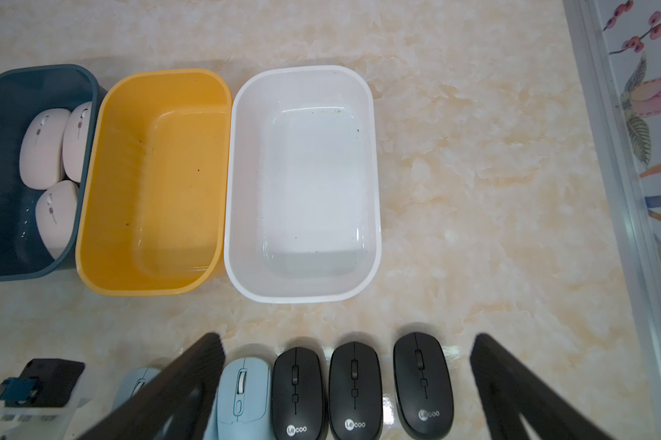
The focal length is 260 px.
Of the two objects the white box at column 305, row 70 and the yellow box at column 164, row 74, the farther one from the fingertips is the yellow box.
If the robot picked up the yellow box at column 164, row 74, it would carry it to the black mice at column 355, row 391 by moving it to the right in the frame.
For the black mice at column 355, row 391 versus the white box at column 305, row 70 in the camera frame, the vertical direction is down.
